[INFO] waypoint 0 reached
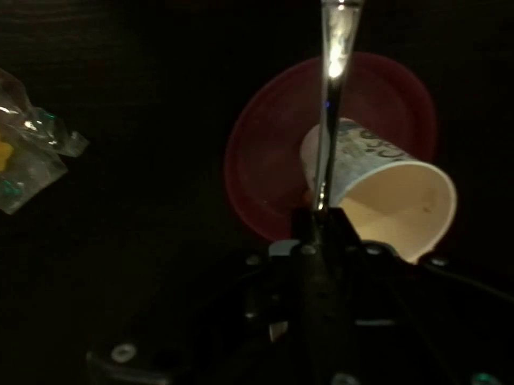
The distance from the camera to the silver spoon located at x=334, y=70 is 16.2 centimeters.
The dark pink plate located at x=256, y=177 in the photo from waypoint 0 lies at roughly 34.6 centimeters from the camera.
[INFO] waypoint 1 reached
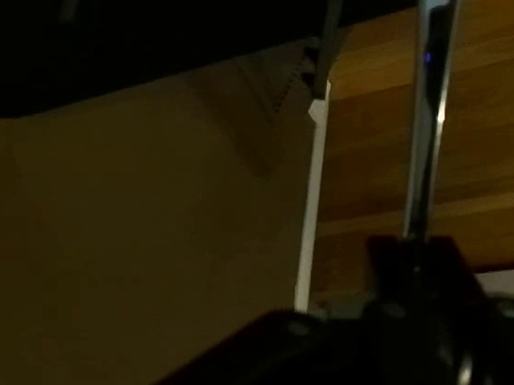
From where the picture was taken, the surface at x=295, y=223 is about 121.0 centimeters away.
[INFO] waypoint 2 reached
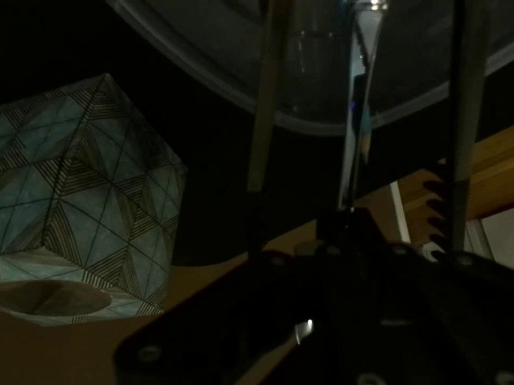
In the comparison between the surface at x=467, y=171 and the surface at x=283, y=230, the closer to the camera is the surface at x=467, y=171.
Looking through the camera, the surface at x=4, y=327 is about 38.6 centimeters away.
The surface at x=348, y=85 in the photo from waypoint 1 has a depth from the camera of 147.0 centimeters.
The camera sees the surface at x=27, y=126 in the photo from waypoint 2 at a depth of 25.5 centimeters.
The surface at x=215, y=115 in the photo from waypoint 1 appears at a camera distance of 98.1 centimeters.
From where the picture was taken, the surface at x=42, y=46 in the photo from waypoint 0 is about 27.1 centimeters away.
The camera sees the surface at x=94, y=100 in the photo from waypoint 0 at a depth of 29.5 centimeters.
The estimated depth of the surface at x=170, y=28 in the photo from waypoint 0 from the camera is 27.9 centimeters.
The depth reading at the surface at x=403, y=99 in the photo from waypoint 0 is 32.9 centimeters.
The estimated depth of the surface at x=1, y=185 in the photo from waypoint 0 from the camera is 31.0 centimeters.
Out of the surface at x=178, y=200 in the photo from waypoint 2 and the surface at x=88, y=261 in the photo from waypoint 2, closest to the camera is the surface at x=88, y=261 in the photo from waypoint 2.
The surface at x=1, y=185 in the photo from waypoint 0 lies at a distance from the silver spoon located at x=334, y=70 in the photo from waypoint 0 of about 28.2 centimeters.
